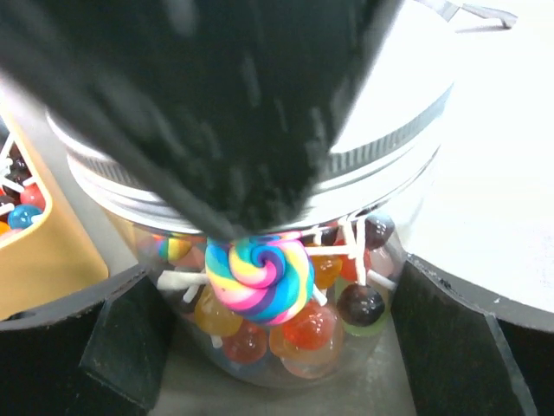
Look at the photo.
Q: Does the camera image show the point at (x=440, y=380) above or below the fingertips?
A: below
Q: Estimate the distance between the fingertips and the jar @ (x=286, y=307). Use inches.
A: 2.8
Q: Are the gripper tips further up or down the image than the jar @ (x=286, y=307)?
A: up
